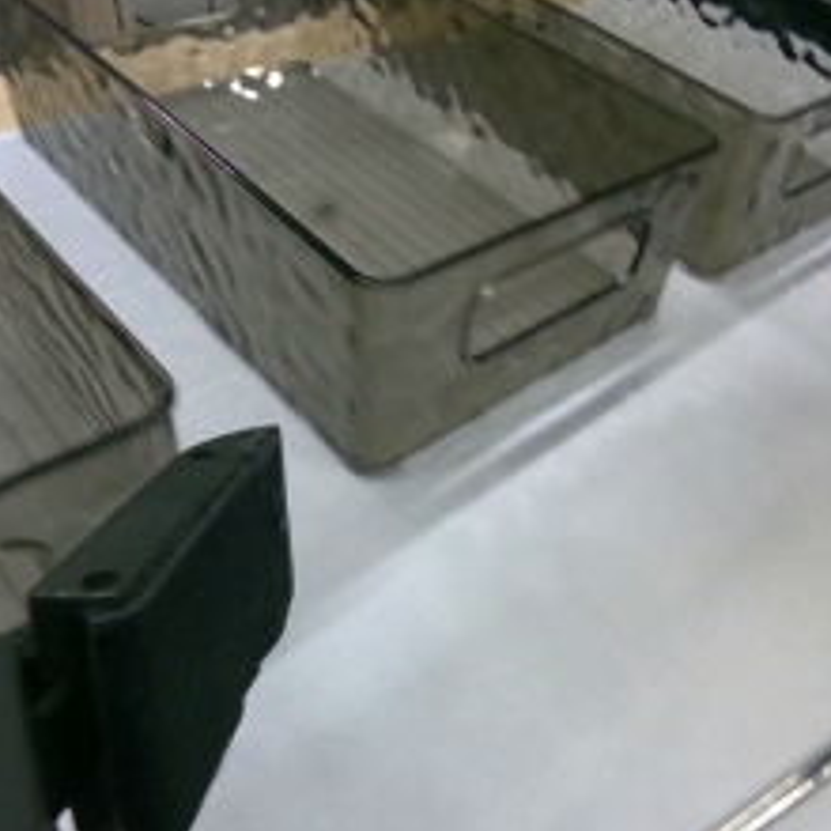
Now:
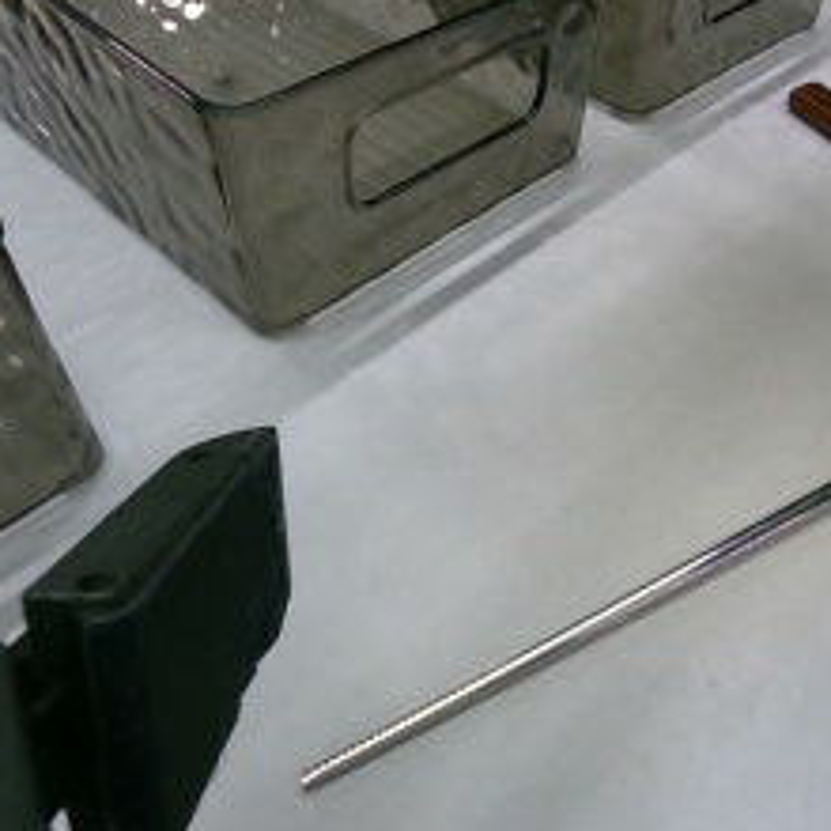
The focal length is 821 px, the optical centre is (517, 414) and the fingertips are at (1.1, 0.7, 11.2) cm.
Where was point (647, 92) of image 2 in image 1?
[723, 254]
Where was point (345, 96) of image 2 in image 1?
[478, 268]
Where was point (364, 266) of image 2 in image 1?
[459, 411]
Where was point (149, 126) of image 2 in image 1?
[285, 276]
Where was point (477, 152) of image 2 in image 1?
[577, 313]
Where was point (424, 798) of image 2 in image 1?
out of view
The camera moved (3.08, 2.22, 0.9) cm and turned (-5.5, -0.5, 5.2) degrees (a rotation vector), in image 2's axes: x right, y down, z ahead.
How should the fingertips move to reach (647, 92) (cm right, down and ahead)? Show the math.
Same point in image 1: (723, 254)
Lens distortion: small
With the camera's turn undone = (723, 254) rotated by (5.5, 0.5, -5.2) degrees = (716, 151)
Parallax in x = 716 - 647 = 69 px
Pixels from centre = 716 - 517 = 199 px
Depth = (focal length * move right - pixels from centre * move ahead) / parallax = (821 * 3.08 - 199 * 0.9) / 69 = (2528.68 - 179.1) / 69 = 2349.58 / 69 = 34.1 cm
Right of the camera = (x - centre x) * depth / focal length = (647 - 517) * 34.1 / 821 = 5.4 cm
Down from the camera = (y - centre y) * depth / focal length = (92 - 414) * 34.1 / 821 = -13.4 cm
Offset = (right, down, depth) - fingertips = (5.4, -13.4, 34.1) - (1.1, 0.7, 11.2) = (4.3, -14.1, 22.9) cm
Between the fingers? no
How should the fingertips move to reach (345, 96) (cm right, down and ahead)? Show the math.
Same point in image 1: (478, 268)
Lens distortion: small
With the camera's turn undone = (478, 268) rotated by (5.5, 0.5, -5.2) degrees = (467, 189)
Parallax in x = 467 - 345 = 122 px
Pixels from centre = 467 - 517 = -50 px
Depth = (focal length * move right - pixels from centre * move ahead) / parallax = (821 * 3.08 - (-50) * 0.9) / 122 = (2528.68 - (-45)) / 122 = 2573.68 / 122 = 21.1 cm
Right of the camera = (x - centre x) * depth / focal length = (345 - 517) * 21.1 / 821 = -4.4 cm
Down from the camera = (y - centre y) * depth / focal length = (96 - 414) * 21.1 / 821 = -8.2 cm
Offset = (right, down, depth) - fingertips = (-4.4, -8.2, 21.1) - (1.1, 0.7, 11.2) = (-5.5, -8.9, 9.9) cm
Between the fingers? no
